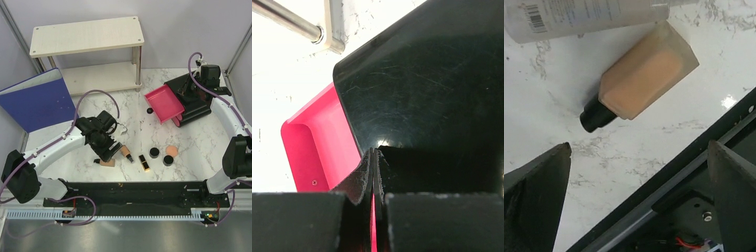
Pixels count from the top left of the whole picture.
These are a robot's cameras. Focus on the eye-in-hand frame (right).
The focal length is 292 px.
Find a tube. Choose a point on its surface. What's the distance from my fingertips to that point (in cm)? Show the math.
Where the fingertips would meet: at (638, 147), depth ~ 14.9 cm
Tube: at (645, 78), depth ~ 19.6 cm
Ahead = object depth - fingertip depth = 19.6 - 14.9 = 4.7 cm
Right of the fingertips ~ 0.4 cm
Down from the fingertips ~ -4.0 cm
Total distance = sqrt(ahead**2 + right**2 + down**2) = sqrt(4.7**2 + 0.4**2 + (-4.0)**2) = 6.2 cm
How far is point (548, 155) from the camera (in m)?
0.12
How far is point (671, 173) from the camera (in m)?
0.30
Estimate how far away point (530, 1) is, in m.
0.15
